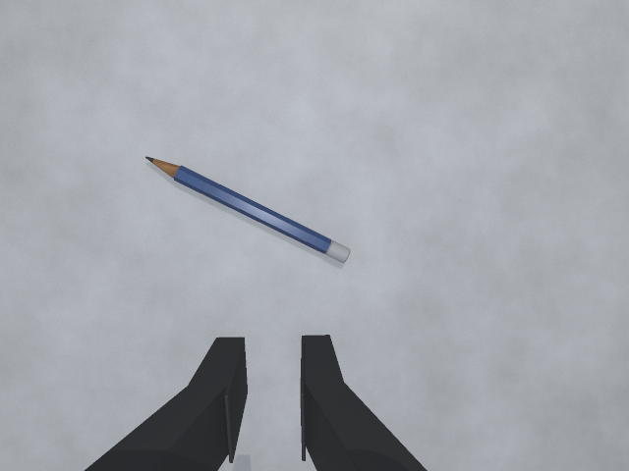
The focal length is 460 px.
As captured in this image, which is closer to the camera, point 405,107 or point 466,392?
point 405,107

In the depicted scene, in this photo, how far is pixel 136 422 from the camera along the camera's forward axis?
0.991ft

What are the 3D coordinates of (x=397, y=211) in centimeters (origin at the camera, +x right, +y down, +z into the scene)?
(5.3, -1.5, 29.6)

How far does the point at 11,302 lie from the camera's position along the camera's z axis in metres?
0.289

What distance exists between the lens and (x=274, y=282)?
0.973 feet

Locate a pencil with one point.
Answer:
(254, 210)

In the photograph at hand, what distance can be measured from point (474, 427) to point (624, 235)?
0.535 feet

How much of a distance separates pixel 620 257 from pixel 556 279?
0.148ft

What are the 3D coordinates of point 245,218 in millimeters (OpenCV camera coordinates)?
(-43, -11, 291)

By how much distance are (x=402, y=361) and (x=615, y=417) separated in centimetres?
15.7

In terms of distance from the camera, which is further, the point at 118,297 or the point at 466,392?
the point at 466,392

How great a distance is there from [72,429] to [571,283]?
0.341 metres

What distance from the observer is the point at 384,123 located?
0.289m

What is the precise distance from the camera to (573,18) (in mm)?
288

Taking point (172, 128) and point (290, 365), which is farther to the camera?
point (290, 365)

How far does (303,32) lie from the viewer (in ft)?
0.917

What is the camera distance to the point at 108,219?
0.938 ft

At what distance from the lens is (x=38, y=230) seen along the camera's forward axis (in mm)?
284
